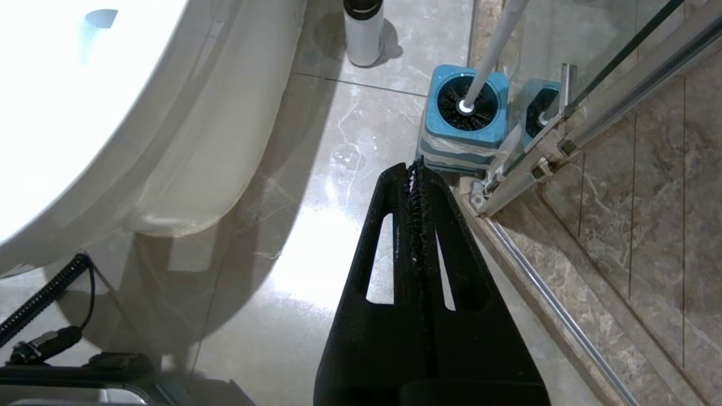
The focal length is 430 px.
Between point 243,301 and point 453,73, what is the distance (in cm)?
44.0

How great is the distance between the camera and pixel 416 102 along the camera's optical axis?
712 mm

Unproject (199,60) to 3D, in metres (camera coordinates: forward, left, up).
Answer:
(0.352, 0.134, 0.117)

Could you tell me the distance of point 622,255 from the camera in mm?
600

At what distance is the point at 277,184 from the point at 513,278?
38.5 centimetres

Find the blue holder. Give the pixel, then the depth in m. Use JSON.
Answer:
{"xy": [465, 126], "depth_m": 0.529}

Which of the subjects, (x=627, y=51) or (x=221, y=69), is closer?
(x=627, y=51)

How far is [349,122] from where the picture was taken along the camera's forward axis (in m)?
0.702

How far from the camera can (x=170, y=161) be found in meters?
0.410

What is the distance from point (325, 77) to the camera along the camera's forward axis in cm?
72.2

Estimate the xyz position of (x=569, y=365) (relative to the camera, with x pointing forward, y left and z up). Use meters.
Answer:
(0.598, -0.292, -0.228)

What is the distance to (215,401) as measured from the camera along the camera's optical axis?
23.82 inches

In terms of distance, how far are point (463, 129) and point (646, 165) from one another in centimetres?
32.9

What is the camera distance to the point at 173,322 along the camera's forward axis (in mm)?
640

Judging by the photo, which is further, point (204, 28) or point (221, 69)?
point (221, 69)

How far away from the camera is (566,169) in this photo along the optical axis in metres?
0.646

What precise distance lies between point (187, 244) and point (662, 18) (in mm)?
640

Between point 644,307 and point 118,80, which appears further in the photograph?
point 644,307
